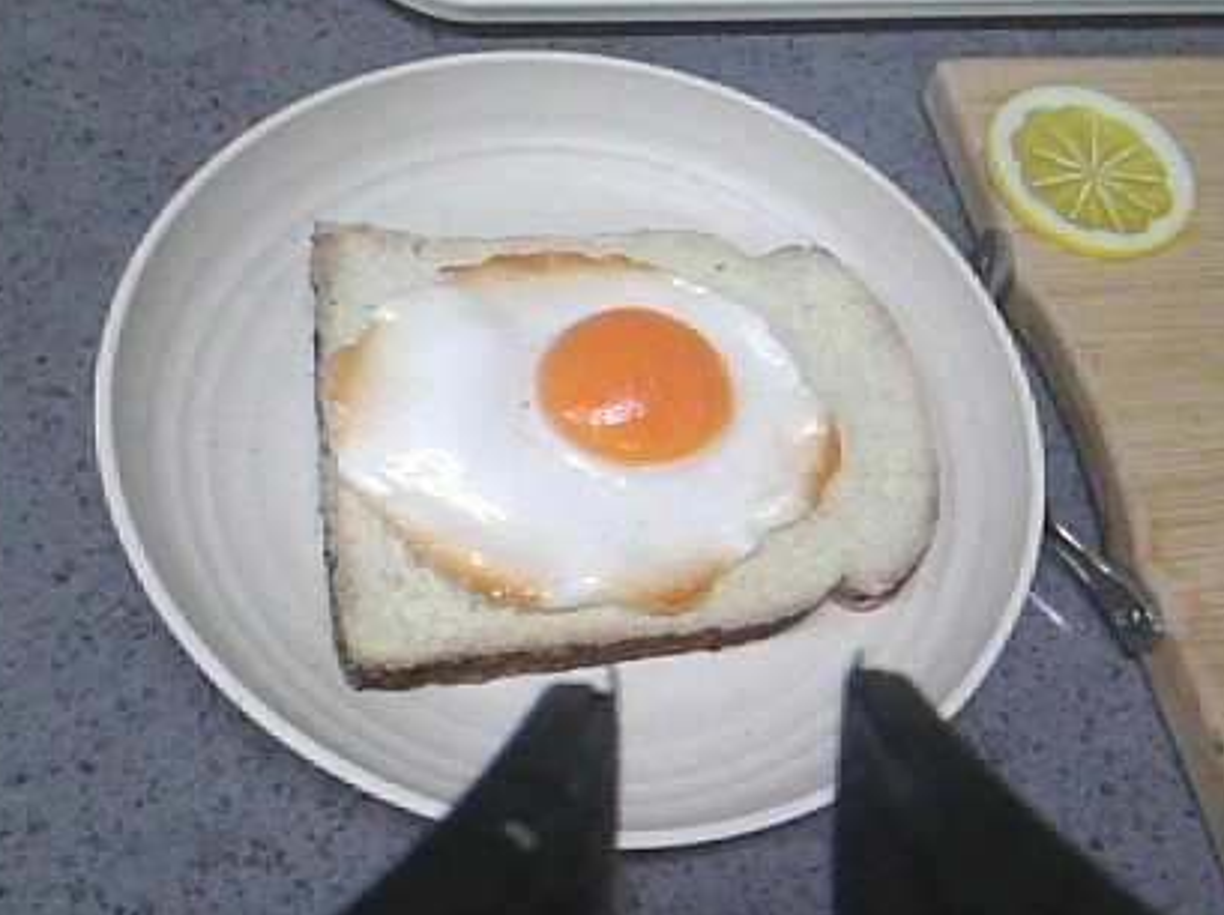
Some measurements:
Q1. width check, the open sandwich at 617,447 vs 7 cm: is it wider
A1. yes

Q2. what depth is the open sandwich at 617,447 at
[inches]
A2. The depth is 11.9 in.

